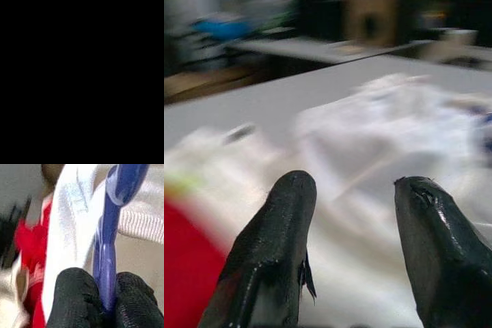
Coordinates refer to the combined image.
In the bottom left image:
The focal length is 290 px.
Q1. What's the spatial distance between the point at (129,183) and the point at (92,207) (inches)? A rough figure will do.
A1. 3 inches

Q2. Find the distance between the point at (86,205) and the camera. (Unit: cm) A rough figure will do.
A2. 15 centimeters

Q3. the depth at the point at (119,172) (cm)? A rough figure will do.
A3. 7 centimeters

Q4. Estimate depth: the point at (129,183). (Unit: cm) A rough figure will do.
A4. 7 centimeters

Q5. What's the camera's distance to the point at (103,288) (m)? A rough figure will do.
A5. 0.08 meters

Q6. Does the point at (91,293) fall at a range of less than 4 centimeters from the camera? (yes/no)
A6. no

